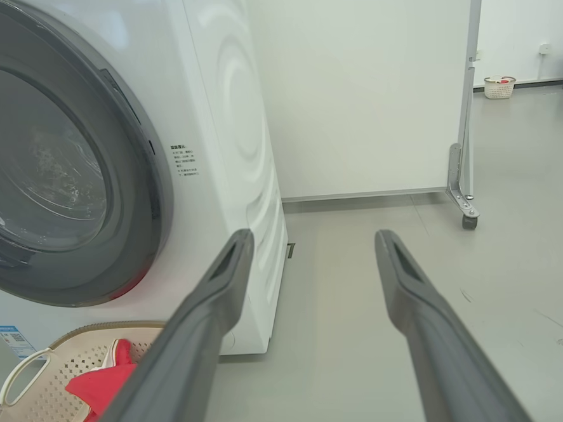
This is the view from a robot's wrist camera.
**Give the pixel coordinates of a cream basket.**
42,382

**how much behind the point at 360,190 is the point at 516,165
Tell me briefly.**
It's 191 millimetres deeper.

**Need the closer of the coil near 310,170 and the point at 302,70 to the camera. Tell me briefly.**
I can't tell, because I don't see any coil.

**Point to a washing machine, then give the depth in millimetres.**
225,109, 539 millimetres

